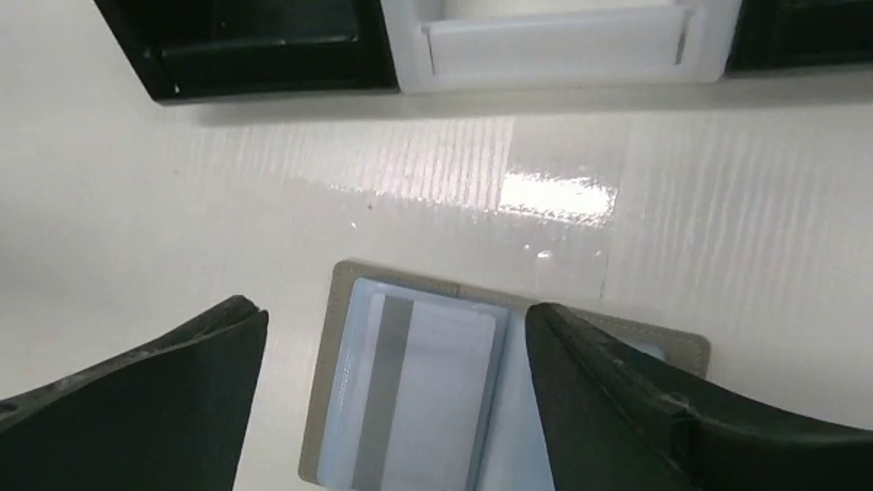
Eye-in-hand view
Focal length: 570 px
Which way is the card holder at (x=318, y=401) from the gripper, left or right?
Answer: From what I can see, left.
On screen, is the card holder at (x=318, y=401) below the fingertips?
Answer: Yes.
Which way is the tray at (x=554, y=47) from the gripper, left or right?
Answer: From what I can see, right.
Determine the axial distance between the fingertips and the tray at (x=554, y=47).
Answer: Still 11.0 cm.
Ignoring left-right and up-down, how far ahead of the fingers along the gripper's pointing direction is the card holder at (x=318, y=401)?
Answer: 3.3 cm or so.
